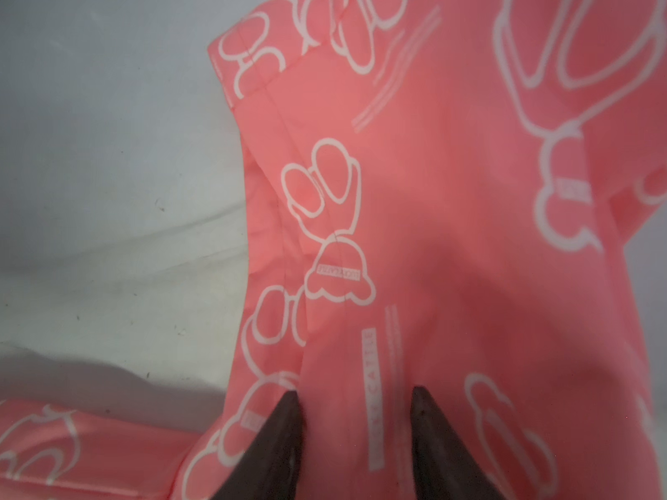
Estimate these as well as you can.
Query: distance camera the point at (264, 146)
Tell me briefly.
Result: Roughly 128 mm from the viewpoint.
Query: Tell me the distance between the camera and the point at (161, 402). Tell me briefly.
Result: Depth: 141 mm.
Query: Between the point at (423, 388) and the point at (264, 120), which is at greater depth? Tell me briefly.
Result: That would be the point at (264, 120).
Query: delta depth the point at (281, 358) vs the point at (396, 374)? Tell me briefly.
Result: 24 mm.
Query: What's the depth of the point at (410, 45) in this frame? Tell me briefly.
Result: 101 mm from the camera.
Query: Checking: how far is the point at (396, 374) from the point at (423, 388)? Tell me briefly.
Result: My estimate is 11 mm.
